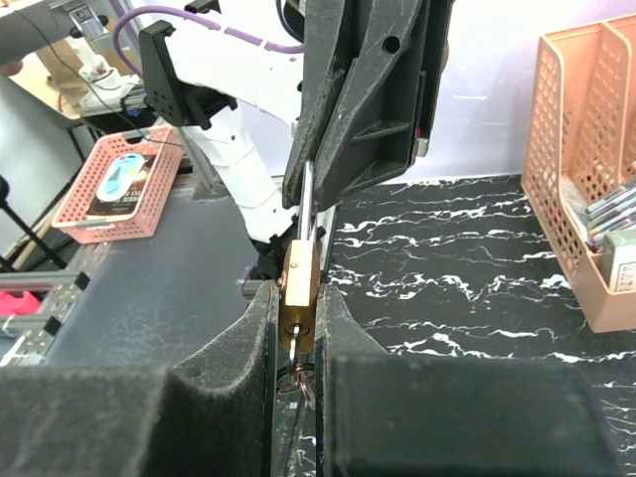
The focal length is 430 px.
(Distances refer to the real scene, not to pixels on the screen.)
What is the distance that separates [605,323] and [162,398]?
2.130ft

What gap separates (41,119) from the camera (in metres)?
2.466

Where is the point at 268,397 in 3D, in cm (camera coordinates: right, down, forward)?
(-1.1, 3.5, 9.4)

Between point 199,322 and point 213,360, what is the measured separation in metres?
0.701

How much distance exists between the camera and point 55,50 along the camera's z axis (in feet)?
4.547

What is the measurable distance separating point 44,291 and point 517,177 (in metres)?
0.986

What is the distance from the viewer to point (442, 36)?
0.685 feet

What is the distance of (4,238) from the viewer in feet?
7.173

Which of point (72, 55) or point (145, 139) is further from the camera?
point (72, 55)

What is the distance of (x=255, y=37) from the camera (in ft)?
1.342

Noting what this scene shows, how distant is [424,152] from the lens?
0.236 meters

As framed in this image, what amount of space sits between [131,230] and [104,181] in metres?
0.181

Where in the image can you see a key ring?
[297,376]

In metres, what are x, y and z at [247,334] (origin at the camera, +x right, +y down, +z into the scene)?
(-0.015, 0.021, 0.095)

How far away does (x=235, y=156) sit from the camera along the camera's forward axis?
1.813 feet

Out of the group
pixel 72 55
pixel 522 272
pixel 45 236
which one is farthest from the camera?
pixel 45 236

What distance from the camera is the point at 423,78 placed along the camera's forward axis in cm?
21.4

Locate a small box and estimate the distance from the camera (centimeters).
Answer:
(633, 260), 50.4 centimeters

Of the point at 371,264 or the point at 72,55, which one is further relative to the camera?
the point at 72,55
